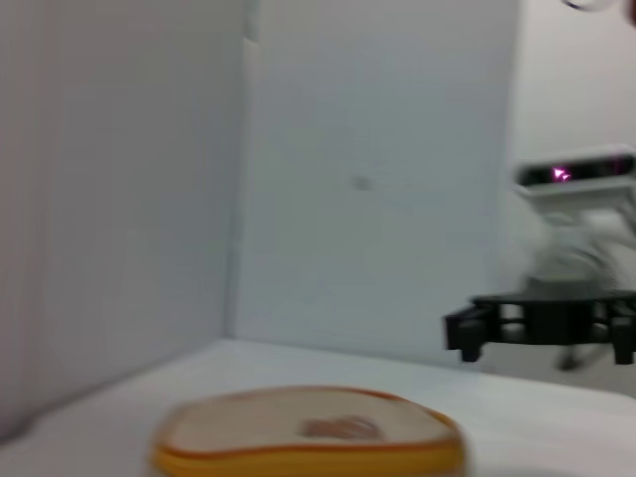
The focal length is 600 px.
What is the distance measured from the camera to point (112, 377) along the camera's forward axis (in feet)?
2.368

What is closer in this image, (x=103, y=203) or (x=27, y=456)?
(x=27, y=456)

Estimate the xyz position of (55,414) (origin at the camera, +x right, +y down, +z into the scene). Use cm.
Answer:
(-26.2, 17.8, 62.6)

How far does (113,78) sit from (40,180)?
6.09 inches

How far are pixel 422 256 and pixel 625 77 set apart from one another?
0.697 m

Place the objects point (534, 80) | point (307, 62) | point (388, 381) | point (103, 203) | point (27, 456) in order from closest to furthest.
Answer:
point (27, 456) < point (103, 203) < point (388, 381) < point (307, 62) < point (534, 80)

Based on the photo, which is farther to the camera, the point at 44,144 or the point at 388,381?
the point at 388,381

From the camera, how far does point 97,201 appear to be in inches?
26.21

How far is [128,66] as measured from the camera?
27.32 inches

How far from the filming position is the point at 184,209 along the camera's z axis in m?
0.829

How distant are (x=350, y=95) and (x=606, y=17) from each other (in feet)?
2.272

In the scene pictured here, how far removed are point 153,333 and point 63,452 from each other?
25.9 centimetres

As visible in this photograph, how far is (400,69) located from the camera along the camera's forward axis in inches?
34.53

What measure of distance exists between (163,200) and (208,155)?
120mm

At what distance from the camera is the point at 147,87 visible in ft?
2.390

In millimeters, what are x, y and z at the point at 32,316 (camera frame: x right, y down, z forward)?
(-271, 73, 593)

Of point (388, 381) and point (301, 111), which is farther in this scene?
point (301, 111)

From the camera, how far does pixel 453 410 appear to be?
69.7 centimetres

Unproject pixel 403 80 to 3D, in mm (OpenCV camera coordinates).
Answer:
(133, -232, 877)

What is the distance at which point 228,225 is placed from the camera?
0.948m

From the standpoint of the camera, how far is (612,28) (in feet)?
4.100

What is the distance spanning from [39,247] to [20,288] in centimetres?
4.3

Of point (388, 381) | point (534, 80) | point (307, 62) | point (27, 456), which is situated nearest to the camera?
point (27, 456)
